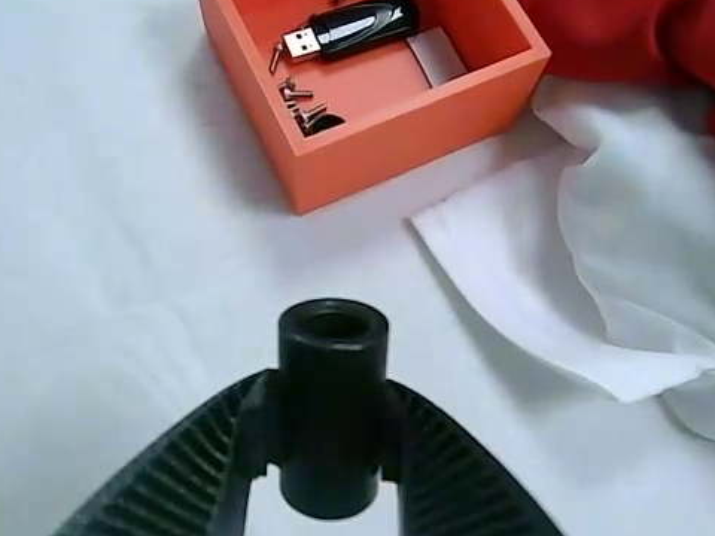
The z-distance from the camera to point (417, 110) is 0.24 metres.
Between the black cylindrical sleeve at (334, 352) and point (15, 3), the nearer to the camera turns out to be the black cylindrical sleeve at (334, 352).
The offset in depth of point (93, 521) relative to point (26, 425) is -0.15 metres.
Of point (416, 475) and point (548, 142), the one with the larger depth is point (548, 142).
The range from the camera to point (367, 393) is 0.12 metres.
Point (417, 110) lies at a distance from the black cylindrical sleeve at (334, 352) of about 0.14 metres.
